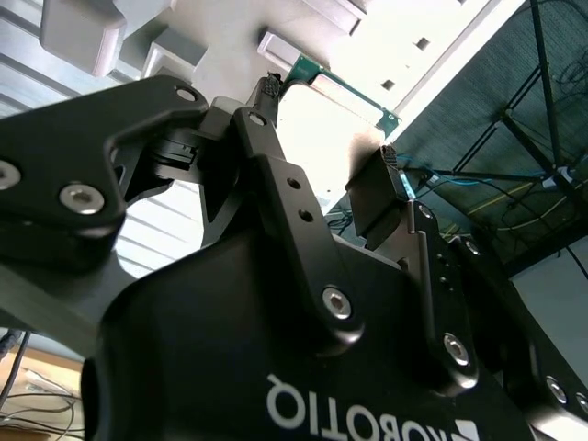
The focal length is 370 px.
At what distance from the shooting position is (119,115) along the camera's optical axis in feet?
0.282

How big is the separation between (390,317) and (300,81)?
0.095m

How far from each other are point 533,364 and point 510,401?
15mm

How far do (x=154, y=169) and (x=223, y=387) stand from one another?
71mm

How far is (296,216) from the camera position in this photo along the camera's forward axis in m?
0.083

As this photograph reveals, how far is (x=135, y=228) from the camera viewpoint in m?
0.436

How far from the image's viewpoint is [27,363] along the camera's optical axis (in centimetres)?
92.9

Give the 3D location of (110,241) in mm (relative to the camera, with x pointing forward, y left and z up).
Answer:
(66, 33, -4)

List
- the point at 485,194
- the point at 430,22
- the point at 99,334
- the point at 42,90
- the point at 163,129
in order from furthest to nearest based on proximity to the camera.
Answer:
the point at 485,194 → the point at 42,90 → the point at 430,22 → the point at 163,129 → the point at 99,334

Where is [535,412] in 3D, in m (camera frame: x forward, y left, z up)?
(0.088, -0.060, -0.047)

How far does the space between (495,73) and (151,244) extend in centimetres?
115.5

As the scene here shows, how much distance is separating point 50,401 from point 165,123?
52.27 inches

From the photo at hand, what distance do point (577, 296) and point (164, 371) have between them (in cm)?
134.4

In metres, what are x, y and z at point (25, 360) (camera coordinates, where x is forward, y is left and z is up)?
(0.918, 0.681, -0.361)

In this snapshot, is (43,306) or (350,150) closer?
(43,306)

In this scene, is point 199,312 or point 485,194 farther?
point 485,194

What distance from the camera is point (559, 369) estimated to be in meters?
0.097

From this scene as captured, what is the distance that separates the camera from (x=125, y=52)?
11.54 inches

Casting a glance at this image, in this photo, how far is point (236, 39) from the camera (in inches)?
11.16

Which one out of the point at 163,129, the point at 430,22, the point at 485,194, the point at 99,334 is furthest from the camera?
the point at 485,194

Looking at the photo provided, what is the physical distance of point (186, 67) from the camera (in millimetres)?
263

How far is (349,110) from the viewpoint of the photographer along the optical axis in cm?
14.4
